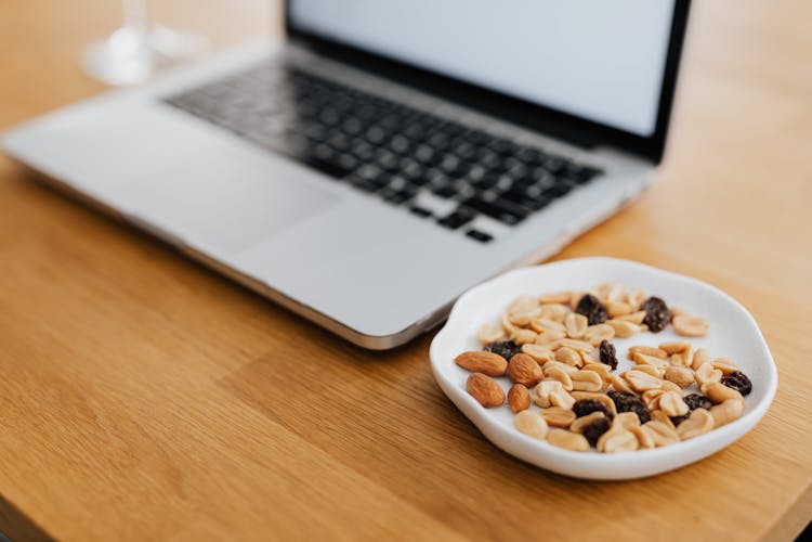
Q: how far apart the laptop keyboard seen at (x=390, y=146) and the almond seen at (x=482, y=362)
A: About 222 millimeters
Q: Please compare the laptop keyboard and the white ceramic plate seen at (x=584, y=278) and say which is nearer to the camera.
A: The white ceramic plate
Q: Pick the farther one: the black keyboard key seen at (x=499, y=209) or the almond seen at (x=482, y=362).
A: The black keyboard key
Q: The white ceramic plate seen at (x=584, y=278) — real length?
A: About 158 millimeters
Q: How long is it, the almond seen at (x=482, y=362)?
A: About 24 millimeters
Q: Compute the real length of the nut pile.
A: About 128 millimeters
